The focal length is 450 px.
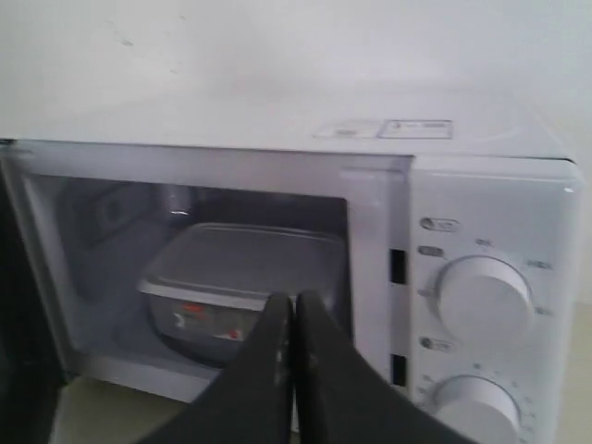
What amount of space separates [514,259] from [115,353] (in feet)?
1.164

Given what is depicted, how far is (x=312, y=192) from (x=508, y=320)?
0.133 metres

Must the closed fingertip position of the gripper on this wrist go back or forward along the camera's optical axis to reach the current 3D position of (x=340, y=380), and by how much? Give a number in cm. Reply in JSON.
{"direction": "back", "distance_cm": 4.4}

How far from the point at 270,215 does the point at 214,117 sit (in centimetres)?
14.3

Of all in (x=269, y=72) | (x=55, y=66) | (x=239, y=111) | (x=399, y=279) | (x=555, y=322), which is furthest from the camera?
(x=55, y=66)

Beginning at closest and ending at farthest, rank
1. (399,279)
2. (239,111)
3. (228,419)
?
(228,419) → (399,279) → (239,111)

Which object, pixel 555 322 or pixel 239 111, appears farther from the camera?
pixel 239 111

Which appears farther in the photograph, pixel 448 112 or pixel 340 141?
pixel 448 112

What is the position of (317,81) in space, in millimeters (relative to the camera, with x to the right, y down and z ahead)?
(29, -151, 568)

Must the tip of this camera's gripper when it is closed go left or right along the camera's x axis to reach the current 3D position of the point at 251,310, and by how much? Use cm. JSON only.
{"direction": "left", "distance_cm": 3.7}

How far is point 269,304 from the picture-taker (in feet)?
0.354

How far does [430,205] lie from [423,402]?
5.09 inches

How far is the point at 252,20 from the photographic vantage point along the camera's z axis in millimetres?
568

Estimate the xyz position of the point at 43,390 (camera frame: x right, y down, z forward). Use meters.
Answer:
(-0.227, 0.169, 0.415)

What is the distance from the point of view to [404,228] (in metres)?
0.272

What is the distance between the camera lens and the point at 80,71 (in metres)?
0.691

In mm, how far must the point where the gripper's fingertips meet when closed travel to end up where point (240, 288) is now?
288

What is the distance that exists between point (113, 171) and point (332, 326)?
294 millimetres

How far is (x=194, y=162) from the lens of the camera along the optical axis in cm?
31.7

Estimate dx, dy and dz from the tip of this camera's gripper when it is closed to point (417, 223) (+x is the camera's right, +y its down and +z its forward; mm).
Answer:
(66, -21, 124)

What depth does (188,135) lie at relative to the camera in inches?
13.65

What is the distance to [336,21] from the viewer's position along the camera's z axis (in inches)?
20.96

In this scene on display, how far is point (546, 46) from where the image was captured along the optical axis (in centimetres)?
47.0

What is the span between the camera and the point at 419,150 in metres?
0.267

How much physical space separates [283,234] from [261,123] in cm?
15.8

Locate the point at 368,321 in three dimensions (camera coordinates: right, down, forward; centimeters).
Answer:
(5.1, 8.1, 31.4)

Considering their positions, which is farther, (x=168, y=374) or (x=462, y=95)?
(x=462, y=95)
